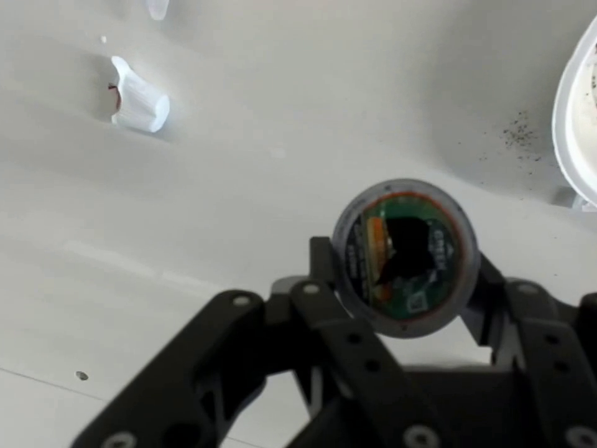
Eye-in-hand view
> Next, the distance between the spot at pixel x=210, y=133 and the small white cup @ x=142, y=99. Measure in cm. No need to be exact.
5
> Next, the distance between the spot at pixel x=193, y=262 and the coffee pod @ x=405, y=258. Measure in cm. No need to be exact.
27
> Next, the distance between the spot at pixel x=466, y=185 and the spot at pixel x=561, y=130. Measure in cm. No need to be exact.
9
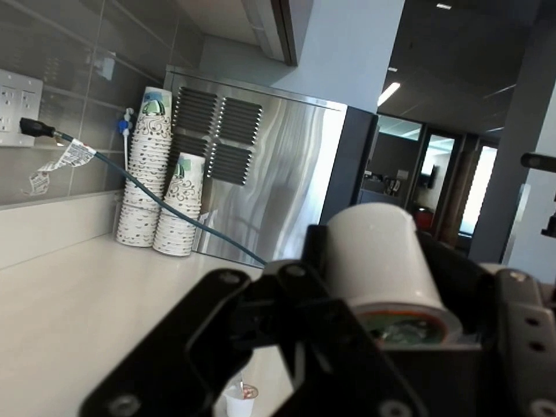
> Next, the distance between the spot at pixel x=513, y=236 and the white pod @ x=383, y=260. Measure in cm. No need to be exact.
260
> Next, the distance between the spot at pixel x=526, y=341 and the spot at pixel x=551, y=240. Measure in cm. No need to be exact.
273
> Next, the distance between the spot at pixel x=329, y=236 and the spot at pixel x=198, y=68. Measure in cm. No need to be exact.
132
